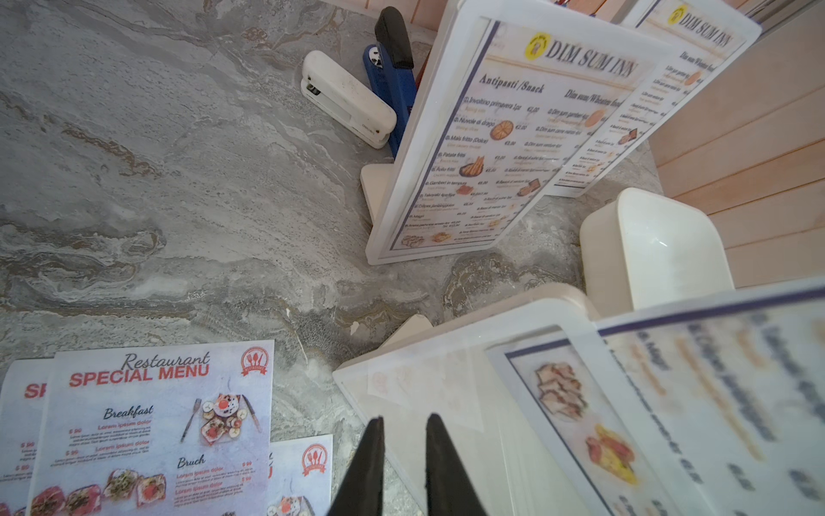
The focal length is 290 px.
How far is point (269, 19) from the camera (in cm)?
31.8
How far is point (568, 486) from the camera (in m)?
0.116
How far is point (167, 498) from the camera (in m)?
0.202
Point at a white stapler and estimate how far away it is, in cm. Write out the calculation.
Pixel: (333, 90)
Edge pixels: (332, 116), (359, 82)
Apparent span = sqrt((359 - 332)^2 + (116 - 82)^2) = 43 px
Real span ≈ 4.4 cm
Depth = focal length * real span / apparent span = 290 * 4.4 / 43 = 29.7 cm
